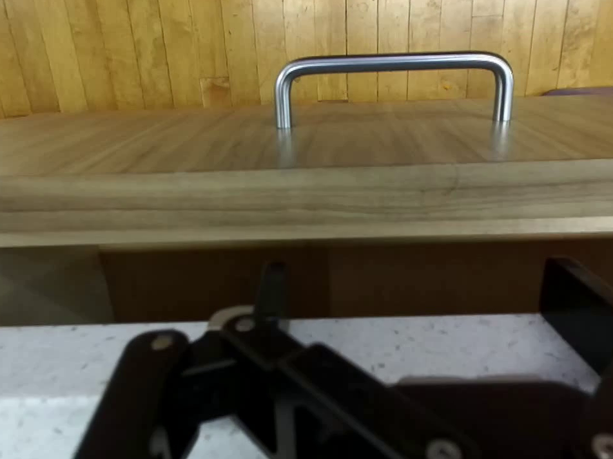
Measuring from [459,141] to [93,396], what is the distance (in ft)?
0.49

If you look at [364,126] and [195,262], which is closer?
[364,126]

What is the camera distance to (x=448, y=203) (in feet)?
0.51

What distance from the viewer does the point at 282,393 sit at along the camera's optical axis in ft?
0.31

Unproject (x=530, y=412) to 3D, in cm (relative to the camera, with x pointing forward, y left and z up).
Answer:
(8.8, -4.2, -3.5)

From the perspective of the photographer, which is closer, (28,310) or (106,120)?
(28,310)

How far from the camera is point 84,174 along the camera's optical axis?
0.509 ft

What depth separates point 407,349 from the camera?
0.469 ft

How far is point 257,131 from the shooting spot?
8.26 inches

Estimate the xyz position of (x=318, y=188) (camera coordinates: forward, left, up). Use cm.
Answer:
(15.3, -0.4, 1.3)

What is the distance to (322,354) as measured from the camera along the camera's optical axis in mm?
97

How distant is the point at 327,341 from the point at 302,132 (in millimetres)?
95

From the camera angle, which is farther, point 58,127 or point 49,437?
point 58,127

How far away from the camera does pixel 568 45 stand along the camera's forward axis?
86.2 centimetres

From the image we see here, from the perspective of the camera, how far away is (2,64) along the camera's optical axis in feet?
3.07

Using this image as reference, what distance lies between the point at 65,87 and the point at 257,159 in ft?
3.06

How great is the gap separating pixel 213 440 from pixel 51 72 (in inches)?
39.06

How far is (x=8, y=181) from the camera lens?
15.6cm

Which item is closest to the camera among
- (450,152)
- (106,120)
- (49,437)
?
(49,437)

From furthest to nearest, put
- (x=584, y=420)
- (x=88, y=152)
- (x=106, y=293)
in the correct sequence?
(x=106, y=293)
(x=88, y=152)
(x=584, y=420)

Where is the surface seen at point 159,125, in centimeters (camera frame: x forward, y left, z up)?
(23.3, 7.1, 5.0)

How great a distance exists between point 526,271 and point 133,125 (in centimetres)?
23.0

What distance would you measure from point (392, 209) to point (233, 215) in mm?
52
